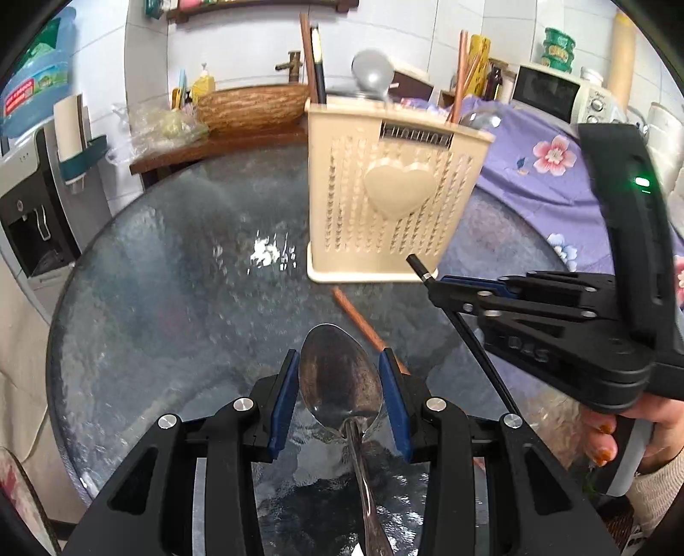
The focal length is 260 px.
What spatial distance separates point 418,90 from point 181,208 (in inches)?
38.63

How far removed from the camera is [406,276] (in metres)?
0.255

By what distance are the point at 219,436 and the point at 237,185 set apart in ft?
1.385

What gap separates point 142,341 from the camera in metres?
0.182

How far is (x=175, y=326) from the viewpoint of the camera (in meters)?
0.199

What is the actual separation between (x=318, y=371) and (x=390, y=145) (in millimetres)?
146

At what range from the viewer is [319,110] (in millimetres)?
135

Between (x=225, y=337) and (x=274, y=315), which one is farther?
(x=274, y=315)

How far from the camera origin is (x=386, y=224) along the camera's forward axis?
0.679 feet

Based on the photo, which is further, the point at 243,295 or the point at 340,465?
the point at 243,295

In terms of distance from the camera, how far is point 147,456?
0.144 feet

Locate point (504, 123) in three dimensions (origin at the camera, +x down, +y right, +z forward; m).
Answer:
(-0.627, 0.623, 0.712)

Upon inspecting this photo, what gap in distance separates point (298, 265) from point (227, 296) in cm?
7.9

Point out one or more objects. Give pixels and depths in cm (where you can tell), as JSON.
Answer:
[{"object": "metal spoon", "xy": [340, 377], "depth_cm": 11.6}, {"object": "purple flowered cloth", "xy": [547, 171], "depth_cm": 57.9}, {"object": "round glass counter", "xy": [171, 278]}, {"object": "brown chopstick", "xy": [364, 325], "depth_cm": 21.5}, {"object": "cream utensil holder", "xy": [385, 193], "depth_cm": 18.2}]

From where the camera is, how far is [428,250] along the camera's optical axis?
23.5 centimetres

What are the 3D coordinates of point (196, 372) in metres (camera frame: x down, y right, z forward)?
(0.065, -0.112, 0.173)

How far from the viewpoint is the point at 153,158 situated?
21.67 inches

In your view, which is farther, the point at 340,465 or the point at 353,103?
the point at 353,103
